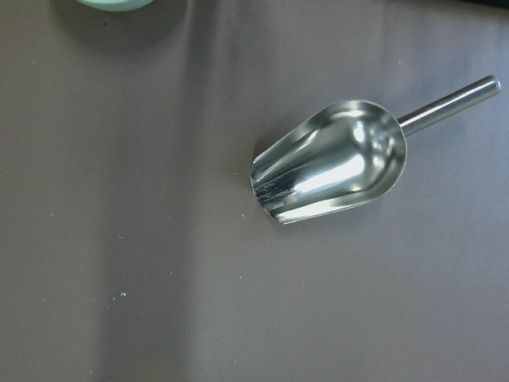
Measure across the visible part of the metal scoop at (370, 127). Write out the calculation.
True span ≈ 8.2 cm
Edge pixels: (351, 99), (400, 173)
Span in pixels = √((400 − 351)² + (173 − 99)²) = 89 px
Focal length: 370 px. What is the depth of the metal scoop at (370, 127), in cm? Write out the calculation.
Distance = focal length × true span ÷ span in pixels = 370 × 8.2 ÷ 89 = 34.1 cm
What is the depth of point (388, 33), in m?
0.38
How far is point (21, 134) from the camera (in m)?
0.37
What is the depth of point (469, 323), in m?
0.39
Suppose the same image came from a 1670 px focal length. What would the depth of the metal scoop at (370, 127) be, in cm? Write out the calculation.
Distance = focal length × true span ÷ span in pixels = 1670 × 8.2 ÷ 89 = 153.9 cm
